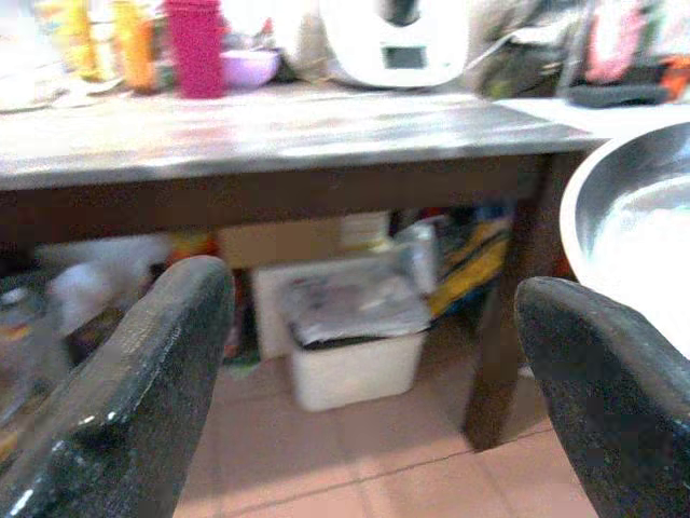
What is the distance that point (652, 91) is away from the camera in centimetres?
85.2

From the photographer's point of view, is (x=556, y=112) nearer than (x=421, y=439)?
Yes

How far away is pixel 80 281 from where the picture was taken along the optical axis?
98.8 cm

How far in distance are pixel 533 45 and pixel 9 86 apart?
1035mm

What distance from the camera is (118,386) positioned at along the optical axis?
0.194 feet

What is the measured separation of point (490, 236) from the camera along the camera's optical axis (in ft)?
3.269

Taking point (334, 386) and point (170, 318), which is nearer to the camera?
point (170, 318)

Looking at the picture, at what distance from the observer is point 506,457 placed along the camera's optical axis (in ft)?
3.129

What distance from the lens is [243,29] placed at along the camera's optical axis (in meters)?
0.976

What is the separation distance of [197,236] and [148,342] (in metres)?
1.026

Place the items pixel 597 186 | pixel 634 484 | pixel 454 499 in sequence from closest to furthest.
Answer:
pixel 634 484 → pixel 597 186 → pixel 454 499

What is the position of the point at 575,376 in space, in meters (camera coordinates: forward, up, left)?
(0.080, -0.022, -0.041)

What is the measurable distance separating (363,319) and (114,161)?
60.3 centimetres

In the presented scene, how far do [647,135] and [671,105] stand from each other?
2.863 feet

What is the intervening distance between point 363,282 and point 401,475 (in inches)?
16.82

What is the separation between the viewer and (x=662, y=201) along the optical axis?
0.715 ft

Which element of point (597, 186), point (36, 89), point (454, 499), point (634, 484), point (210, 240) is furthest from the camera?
point (210, 240)

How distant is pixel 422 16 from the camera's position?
0.876 meters

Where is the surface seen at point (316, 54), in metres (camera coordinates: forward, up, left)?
(1.026, 0.476, 0.079)

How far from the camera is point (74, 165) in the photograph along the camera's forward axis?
0.447 m

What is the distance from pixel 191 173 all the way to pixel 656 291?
43.0 centimetres

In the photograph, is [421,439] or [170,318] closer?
[170,318]

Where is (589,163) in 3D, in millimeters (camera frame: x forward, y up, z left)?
(204, 44, -112)
